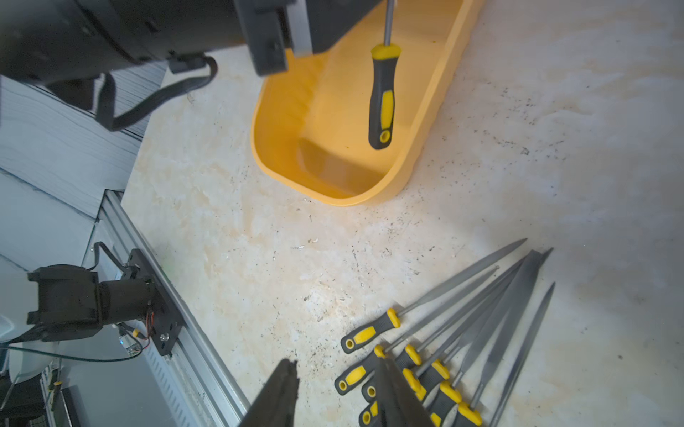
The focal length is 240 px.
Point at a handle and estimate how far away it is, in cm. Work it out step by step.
Location: (362, 335)
Opposite edges: (341, 346), (397, 316)
Size in pixels = √((397 - 341)² + (346 - 316)²) = 64 px
True size ≈ 6.2 cm
Distance = focal length · true size / size in pixels = 240 · 6.2 / 64 = 23.2 cm
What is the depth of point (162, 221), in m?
0.440
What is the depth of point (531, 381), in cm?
17.1
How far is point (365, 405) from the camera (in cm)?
22.9
